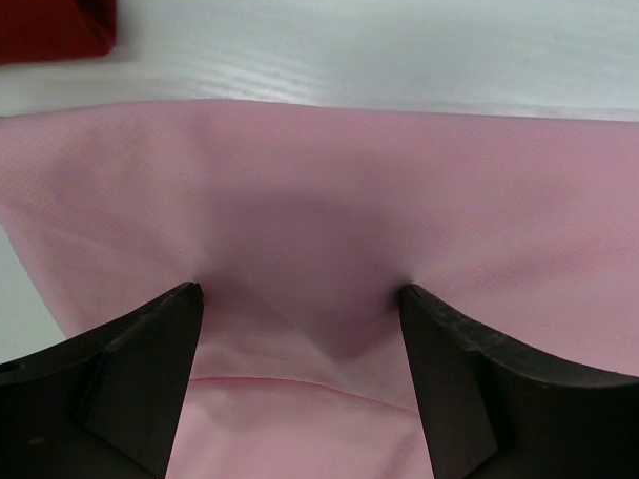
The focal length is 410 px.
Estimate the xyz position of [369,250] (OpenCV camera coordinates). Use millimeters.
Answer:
(17, 4, 139)

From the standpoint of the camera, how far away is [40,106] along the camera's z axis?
0.460 ft

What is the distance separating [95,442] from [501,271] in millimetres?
123

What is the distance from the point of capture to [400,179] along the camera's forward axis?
0.132m

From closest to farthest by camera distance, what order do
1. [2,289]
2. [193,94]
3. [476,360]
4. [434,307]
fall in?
[476,360], [434,307], [193,94], [2,289]

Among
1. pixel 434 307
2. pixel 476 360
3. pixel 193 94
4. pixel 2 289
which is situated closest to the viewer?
pixel 476 360

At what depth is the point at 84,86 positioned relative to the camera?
13.7 centimetres

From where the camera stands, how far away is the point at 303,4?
0.123m

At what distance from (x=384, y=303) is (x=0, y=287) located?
0.504 ft

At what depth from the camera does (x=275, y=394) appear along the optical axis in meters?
0.160

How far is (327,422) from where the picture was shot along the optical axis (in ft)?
0.532

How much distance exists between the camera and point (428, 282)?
0.142 metres

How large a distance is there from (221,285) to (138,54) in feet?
0.266

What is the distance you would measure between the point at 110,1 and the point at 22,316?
0.128m

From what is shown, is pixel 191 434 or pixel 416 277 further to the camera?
pixel 191 434

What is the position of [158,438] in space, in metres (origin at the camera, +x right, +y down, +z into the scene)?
(-0.043, 0.053, 0.108)

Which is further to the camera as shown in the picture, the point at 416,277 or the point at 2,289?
the point at 2,289

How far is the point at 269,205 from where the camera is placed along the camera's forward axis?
0.445 feet

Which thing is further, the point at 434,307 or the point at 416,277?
the point at 416,277

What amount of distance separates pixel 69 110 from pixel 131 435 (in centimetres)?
10.7

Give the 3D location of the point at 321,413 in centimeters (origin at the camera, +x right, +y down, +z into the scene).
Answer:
(0.1, 6.9, 16.1)

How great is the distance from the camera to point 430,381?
11.0cm

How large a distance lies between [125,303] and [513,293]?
0.458 feet
